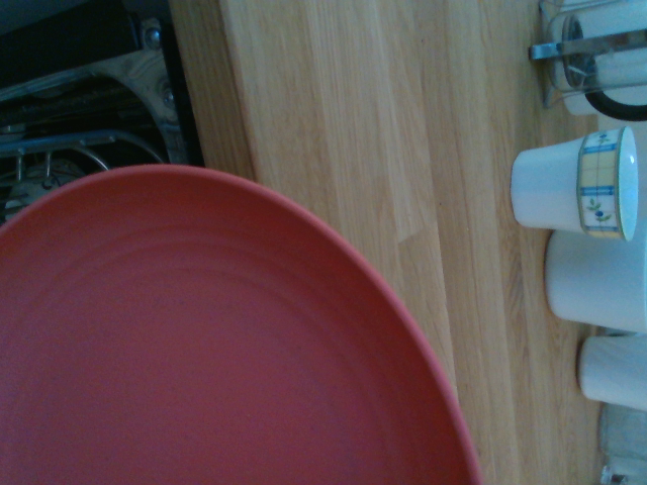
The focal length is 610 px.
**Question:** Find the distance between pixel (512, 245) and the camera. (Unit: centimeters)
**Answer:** 47.7 centimeters

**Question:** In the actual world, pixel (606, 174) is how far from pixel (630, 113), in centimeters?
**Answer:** 14.6 centimeters

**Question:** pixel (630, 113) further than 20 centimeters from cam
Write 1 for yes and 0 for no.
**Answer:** 1

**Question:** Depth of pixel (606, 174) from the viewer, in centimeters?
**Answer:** 42.1 centimeters

